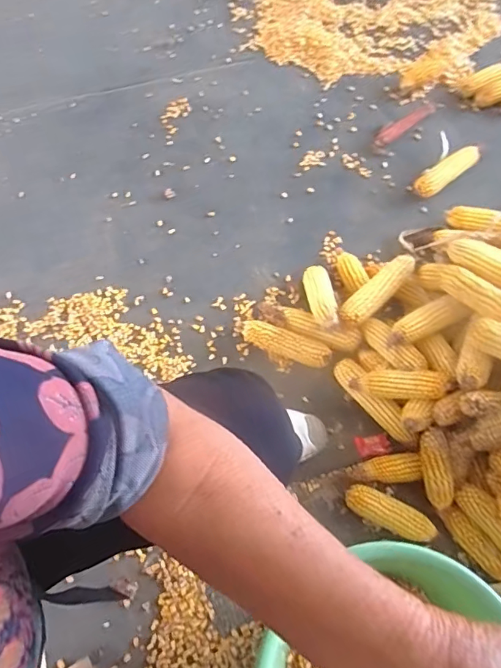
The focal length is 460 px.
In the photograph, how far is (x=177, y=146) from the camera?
1068mm

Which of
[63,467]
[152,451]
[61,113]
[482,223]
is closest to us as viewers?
[63,467]

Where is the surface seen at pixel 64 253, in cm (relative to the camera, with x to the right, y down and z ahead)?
(-38.9, -16.8, 95.8)

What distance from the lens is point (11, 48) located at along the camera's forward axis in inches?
45.62

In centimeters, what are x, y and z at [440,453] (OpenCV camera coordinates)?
(28.7, 18.0, 69.4)

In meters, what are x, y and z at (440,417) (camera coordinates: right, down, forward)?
(0.295, 0.129, 0.711)

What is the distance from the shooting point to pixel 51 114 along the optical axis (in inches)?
43.71

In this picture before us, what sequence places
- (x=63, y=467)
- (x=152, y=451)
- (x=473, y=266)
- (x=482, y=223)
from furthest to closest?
(x=482, y=223) → (x=473, y=266) → (x=152, y=451) → (x=63, y=467)

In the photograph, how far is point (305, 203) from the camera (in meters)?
0.99

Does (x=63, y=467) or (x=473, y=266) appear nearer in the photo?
(x=63, y=467)

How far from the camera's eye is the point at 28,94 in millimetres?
1145

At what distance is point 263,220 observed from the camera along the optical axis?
0.98 m

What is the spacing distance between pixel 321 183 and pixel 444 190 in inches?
10.21

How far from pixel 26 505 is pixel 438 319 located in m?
0.69

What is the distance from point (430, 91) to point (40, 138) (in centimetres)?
92.3

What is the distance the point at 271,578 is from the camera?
10.11 inches

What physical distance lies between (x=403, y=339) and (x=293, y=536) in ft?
1.82

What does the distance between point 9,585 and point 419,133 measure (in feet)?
3.62

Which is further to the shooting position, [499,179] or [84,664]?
[499,179]

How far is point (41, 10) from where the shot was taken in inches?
48.28

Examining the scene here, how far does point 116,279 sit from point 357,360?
0.50 m

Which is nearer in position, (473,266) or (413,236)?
(473,266)

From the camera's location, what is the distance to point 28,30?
1.19 meters
